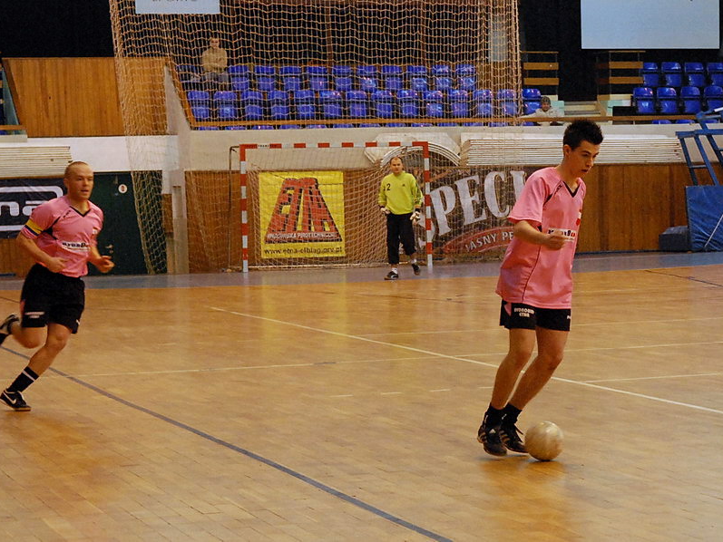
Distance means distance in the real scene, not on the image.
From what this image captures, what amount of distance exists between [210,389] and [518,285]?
3.36m

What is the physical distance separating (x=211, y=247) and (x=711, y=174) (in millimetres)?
11076

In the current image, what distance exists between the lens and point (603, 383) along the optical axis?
27.8ft

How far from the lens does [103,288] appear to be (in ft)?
63.6

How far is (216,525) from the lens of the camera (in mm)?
4735

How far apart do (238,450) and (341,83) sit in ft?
62.7

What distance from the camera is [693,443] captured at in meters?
6.26

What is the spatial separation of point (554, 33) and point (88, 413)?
25.4 metres

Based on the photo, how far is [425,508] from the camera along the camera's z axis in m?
4.97

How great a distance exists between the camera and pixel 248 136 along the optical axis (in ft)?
75.9

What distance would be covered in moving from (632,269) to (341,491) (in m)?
15.9

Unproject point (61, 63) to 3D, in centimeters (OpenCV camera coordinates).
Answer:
(-634, -437, 2420)

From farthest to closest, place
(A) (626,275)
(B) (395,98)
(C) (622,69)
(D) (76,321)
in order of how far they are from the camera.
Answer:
(C) (622,69) > (B) (395,98) > (A) (626,275) > (D) (76,321)

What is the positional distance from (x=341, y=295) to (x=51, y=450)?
410 inches

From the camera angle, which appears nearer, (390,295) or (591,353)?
(591,353)

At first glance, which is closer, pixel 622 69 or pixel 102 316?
pixel 102 316

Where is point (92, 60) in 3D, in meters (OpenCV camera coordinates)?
(-5.72, -4.49, 24.42)

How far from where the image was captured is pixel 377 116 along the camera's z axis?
24.9 metres

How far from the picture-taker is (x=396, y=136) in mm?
23792

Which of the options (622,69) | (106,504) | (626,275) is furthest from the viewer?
(622,69)

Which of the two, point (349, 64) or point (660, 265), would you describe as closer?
point (660, 265)

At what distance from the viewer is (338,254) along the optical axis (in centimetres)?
2385

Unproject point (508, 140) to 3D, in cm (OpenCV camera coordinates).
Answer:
(313, -279, 2434)
